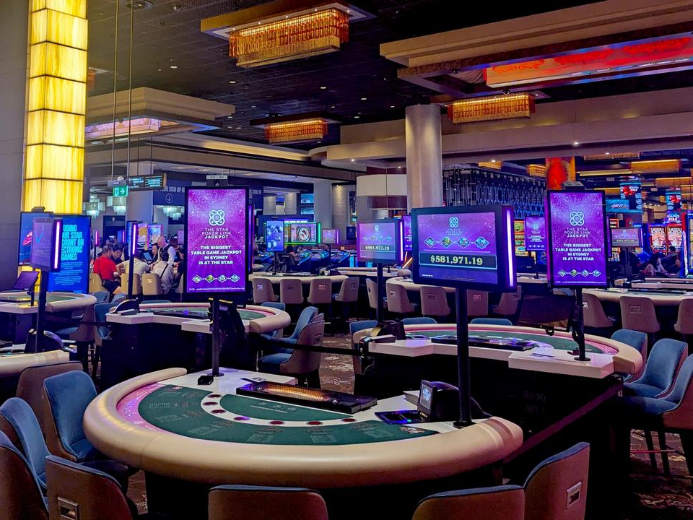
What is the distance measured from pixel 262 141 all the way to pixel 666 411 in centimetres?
1511

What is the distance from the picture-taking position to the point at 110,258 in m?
11.6

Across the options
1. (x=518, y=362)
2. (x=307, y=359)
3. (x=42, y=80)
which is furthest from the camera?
(x=42, y=80)

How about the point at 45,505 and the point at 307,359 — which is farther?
the point at 307,359

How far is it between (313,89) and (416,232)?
889cm

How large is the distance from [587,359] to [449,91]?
23.6 ft

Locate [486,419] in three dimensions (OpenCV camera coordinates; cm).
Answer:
(47, 53, 217)

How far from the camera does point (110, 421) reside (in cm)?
207

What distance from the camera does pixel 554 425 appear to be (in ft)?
7.85

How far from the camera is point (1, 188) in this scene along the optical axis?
20.9 ft

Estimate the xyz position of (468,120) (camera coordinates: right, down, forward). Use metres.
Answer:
(2.06, -2.37, 11.07)

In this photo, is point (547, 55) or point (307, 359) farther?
point (547, 55)

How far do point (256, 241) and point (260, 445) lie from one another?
2063cm

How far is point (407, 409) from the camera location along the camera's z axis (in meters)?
2.29

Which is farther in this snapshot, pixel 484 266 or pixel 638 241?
pixel 638 241

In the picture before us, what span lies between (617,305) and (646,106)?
581 cm

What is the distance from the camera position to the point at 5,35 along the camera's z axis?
6.40 m

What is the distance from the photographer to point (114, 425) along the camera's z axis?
2.02 m

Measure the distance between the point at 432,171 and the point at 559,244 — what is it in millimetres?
8063

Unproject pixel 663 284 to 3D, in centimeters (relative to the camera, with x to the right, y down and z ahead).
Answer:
(411, 31, 862)

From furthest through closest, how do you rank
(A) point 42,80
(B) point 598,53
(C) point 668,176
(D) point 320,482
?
(C) point 668,176
(B) point 598,53
(A) point 42,80
(D) point 320,482

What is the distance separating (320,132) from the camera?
40.8ft

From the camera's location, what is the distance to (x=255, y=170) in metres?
19.2
